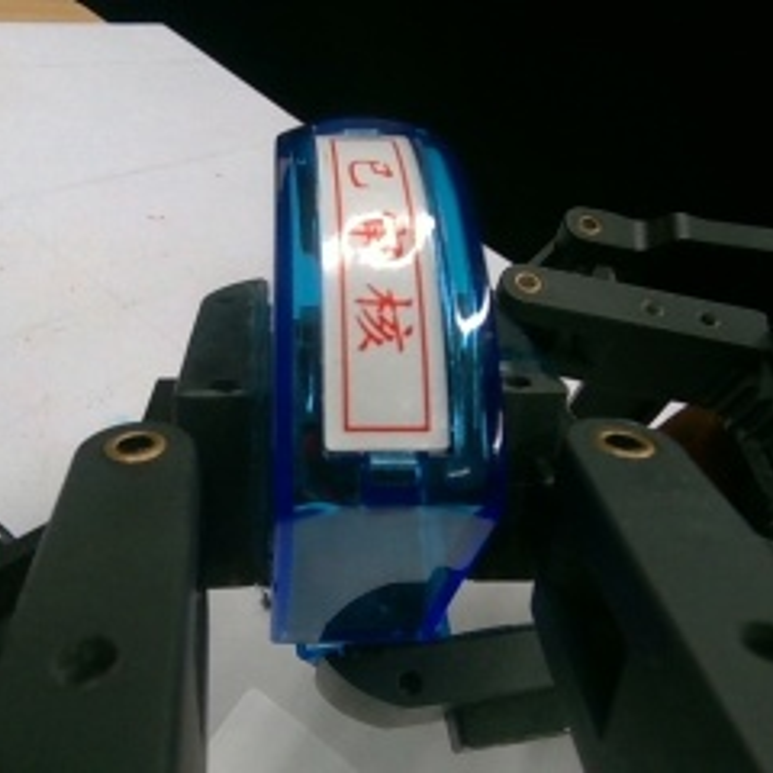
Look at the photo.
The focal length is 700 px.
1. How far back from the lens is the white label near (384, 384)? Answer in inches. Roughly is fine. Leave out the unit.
3
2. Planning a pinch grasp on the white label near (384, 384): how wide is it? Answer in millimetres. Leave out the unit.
13
